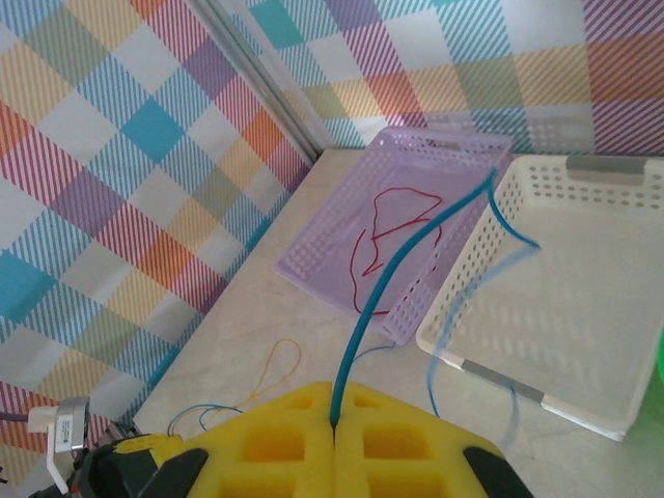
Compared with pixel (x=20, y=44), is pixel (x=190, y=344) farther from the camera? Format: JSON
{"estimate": true}
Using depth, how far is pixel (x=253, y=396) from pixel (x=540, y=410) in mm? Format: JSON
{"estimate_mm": 409}
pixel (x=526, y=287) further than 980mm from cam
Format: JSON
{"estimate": false}
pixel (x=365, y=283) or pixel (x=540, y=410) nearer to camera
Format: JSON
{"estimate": "pixel (x=540, y=410)"}
